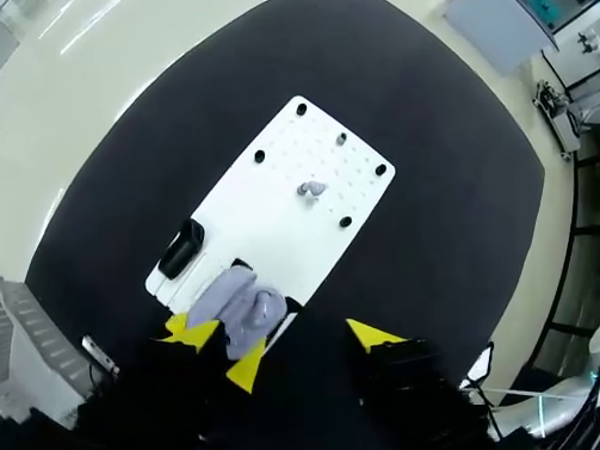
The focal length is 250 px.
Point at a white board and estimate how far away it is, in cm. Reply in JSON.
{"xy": [254, 217], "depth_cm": 26.9}
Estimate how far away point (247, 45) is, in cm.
28.9
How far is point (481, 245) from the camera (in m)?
0.312
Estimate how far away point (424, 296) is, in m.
0.293
